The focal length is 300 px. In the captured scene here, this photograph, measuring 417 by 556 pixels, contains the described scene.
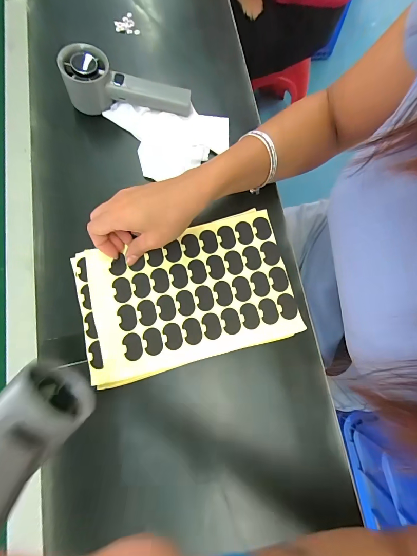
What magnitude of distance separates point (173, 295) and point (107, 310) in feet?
0.244

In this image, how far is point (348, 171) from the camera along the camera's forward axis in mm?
225

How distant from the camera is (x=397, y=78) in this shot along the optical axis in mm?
285

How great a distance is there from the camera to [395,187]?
20.0 centimetres

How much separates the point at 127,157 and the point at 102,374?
0.873 ft

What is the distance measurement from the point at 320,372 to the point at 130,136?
1.226 ft

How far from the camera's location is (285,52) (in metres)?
0.713

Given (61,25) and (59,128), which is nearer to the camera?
(59,128)

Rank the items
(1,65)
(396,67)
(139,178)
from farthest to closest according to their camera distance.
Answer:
(1,65), (139,178), (396,67)

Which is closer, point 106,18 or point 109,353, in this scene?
point 109,353

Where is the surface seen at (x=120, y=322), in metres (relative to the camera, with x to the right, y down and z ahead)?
(-0.097, 0.049, 0.334)

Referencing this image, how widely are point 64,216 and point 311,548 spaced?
1.274 ft

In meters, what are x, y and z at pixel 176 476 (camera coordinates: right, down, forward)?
(-0.034, 0.213, 0.328)

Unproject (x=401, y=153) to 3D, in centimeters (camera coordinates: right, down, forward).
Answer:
(13.0, -8.3, 19.4)

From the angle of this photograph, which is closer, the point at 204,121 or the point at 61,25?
the point at 204,121

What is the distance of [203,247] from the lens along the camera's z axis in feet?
1.164

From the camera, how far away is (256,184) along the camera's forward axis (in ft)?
1.104

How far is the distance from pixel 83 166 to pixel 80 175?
16 mm

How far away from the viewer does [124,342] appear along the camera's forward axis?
32.8cm

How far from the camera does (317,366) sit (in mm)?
327

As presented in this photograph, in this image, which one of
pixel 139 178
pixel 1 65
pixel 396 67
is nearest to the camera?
pixel 396 67

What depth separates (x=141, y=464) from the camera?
328mm

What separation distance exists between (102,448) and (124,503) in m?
0.056
